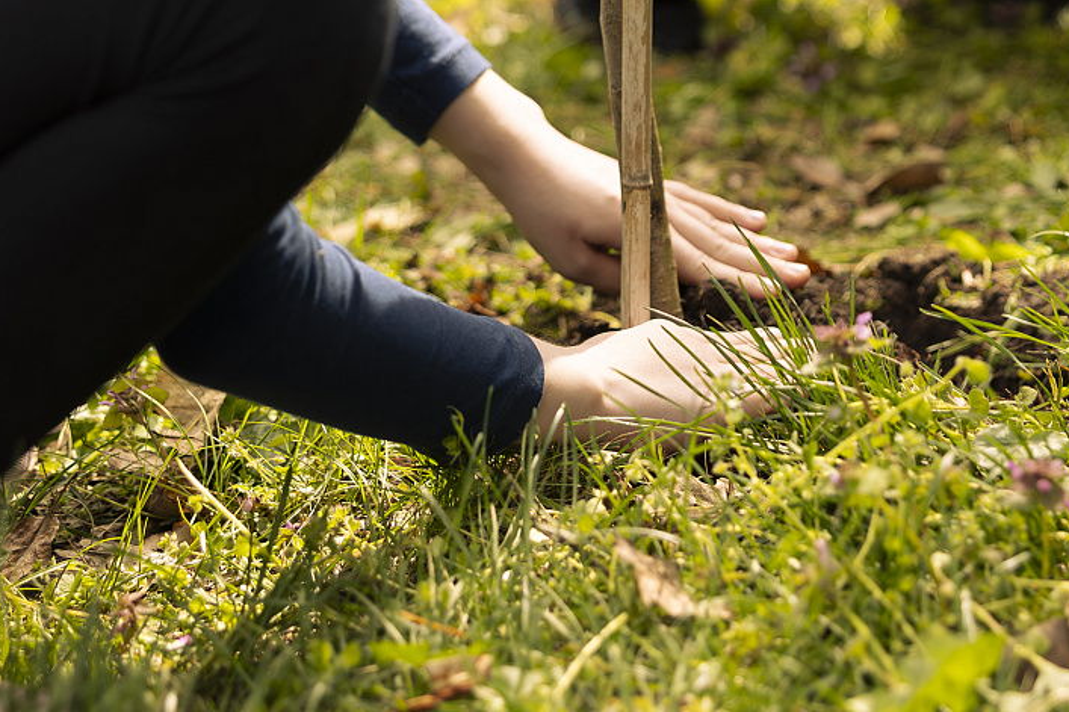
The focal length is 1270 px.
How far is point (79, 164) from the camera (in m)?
0.585
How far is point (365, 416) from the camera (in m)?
0.681
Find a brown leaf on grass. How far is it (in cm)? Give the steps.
Pixel: (663, 584)
Opposite edges: (614, 546), (731, 617)
Apparent span = sqrt((731 - 614)^2 + (617 - 546)^2) = 137 px
Actual span: about 6.5 cm
Distance from the camera = focal length * actual span / apparent span = 1270 * 6.5 / 137 = 60.3 cm
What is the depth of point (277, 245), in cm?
65.3
